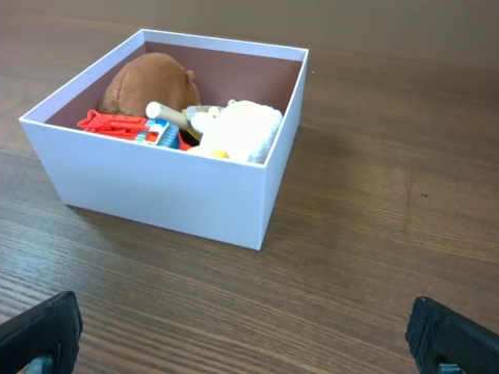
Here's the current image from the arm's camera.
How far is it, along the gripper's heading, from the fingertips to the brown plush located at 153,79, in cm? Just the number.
26.3
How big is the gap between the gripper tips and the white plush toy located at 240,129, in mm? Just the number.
210
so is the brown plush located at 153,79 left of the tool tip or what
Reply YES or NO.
YES
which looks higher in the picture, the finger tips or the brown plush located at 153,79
the brown plush located at 153,79
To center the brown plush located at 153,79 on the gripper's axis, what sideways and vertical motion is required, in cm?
9.5 to the left / 3.0 up
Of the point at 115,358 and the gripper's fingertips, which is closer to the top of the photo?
the gripper's fingertips
